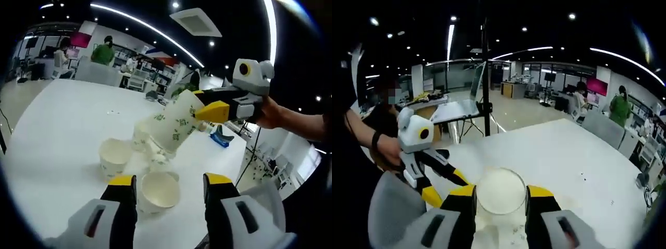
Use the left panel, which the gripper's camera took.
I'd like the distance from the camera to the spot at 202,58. 4.16 meters
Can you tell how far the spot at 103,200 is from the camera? 0.05 meters
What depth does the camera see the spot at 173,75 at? 5.43 meters
